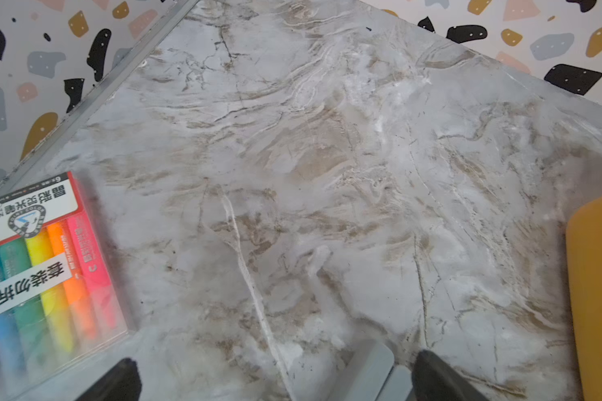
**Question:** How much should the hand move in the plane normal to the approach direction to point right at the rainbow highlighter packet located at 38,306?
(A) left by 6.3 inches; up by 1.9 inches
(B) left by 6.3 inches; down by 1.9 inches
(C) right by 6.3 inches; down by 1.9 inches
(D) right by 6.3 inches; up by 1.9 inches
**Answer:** B

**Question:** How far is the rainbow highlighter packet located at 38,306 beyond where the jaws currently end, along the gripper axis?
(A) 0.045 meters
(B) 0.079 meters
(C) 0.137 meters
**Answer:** B

